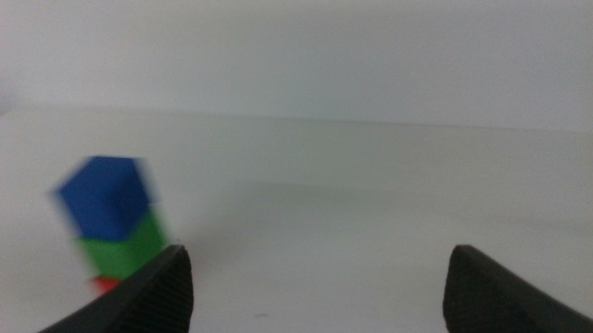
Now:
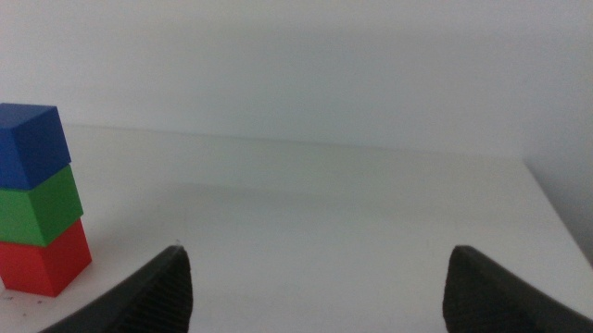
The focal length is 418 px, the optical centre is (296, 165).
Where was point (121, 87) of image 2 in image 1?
[185, 74]
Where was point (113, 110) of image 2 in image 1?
[180, 96]
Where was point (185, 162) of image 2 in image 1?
[255, 154]
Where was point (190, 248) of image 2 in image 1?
[270, 258]
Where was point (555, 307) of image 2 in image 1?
on the gripper
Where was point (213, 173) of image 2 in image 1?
[283, 167]
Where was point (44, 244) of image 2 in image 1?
hidden
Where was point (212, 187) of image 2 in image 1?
[283, 184]
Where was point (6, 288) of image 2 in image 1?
hidden
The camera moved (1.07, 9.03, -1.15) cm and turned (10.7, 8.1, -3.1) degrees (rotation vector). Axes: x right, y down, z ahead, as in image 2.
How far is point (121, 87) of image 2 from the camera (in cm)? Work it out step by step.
In image 1: (185, 74)
Lens distortion: small
Corrected for the turn = (185, 74) rotated by (-10.7, -8.1, 3.1) degrees = (126, 144)
Disparity in y = 144 - 87 = 57 px
Pixels from centre = 144 - 165 = -21 px
Depth = (focal length * move down - pixels from centre * move ahead) / disparity = (418 * 9.03 - (-21) * (-1.15)) / 57 = (3774.54 - 24.15) / 57 = 3750.39 / 57 = 65.8 cm
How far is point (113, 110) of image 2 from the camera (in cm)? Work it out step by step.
In image 1: (180, 96)
Lens distortion: small
Corrected for the turn = (180, 96) rotated by (-10.7, -8.1, 3.1) degrees = (117, 165)
Disparity in y = 165 - 110 = 55 px
Pixels from centre = 165 - 165 = 0 px
Depth = (focal length * move down - pixels from centre * move ahead) / disparity = (418 * 9.03 - 0 * (-1.15)) / 55 = (3774.54 - 0) / 55 = 3774.54 / 55 = 68.6 cm
